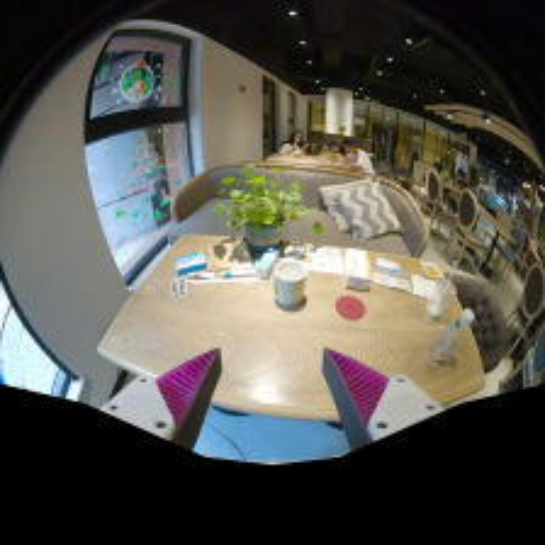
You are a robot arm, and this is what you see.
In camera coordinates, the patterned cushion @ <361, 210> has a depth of 129.5 cm.
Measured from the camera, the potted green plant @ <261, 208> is 65.3 cm away.
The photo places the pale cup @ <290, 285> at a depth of 52.1 cm.
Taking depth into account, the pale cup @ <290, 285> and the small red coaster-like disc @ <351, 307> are 19.6 cm apart.
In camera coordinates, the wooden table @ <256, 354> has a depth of 46.0 cm.
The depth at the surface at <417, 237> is 115.0 cm.
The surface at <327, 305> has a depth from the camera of 57.7 cm.
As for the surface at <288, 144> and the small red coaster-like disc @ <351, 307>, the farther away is the surface at <288, 144>.
